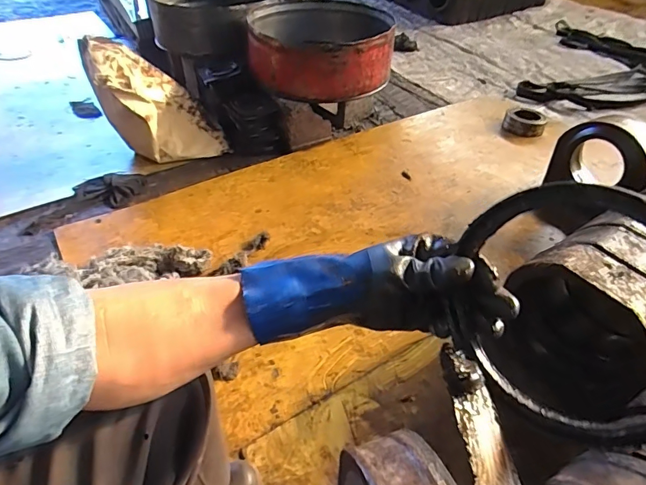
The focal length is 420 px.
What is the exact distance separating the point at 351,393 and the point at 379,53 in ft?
3.762

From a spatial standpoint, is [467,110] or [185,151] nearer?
[185,151]

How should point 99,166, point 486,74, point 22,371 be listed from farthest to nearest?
point 486,74 > point 99,166 > point 22,371

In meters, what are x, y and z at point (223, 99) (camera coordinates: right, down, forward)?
(-0.368, -0.528, 1.548)

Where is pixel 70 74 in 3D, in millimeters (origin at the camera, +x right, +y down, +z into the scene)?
(-1191, -790, 1959)

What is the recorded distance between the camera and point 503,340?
1.043 metres

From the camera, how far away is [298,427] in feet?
2.885

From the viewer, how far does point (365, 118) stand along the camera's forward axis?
1.880 meters

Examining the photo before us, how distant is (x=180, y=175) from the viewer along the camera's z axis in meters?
1.507

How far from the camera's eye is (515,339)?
3.378ft

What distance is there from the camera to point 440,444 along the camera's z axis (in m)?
0.877

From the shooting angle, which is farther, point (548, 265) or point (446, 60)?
point (446, 60)

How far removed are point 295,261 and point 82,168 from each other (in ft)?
4.663

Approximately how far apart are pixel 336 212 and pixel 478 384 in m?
1.095

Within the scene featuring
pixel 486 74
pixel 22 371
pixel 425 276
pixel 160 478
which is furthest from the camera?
pixel 486 74

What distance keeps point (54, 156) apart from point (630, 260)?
1.769 meters

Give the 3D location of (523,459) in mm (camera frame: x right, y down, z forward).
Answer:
(396, 430, 841)

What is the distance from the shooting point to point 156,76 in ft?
4.573

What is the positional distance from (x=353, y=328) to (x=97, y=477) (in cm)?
76.3

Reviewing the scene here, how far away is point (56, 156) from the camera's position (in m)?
1.528

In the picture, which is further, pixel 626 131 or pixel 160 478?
pixel 626 131

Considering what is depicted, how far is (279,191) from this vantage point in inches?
57.57

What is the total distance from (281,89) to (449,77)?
1.197 meters
